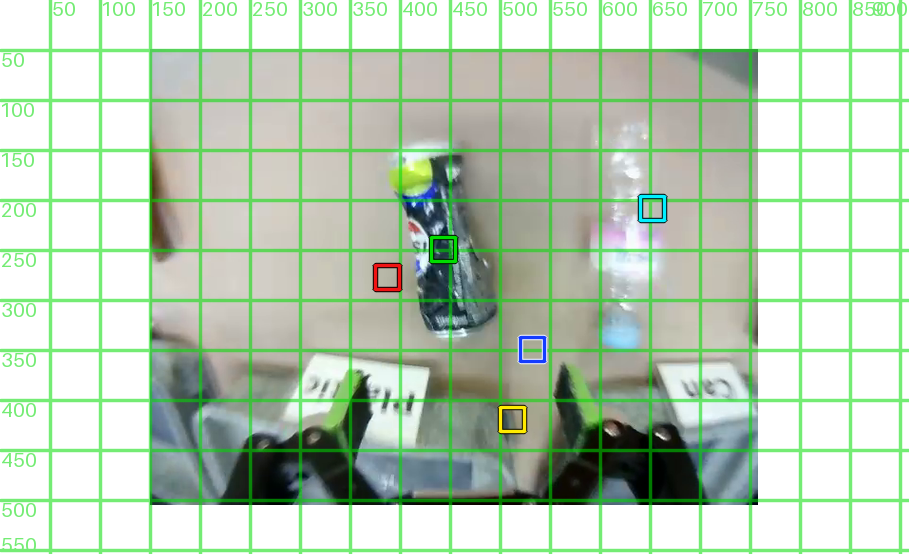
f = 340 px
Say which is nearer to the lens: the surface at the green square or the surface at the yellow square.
surface at the green square
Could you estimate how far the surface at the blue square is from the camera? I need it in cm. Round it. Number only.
29
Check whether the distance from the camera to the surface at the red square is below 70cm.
yes
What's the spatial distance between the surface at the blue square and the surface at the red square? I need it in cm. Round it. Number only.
14
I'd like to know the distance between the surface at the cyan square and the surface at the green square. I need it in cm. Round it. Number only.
18
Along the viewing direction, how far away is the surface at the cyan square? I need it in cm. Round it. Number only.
26
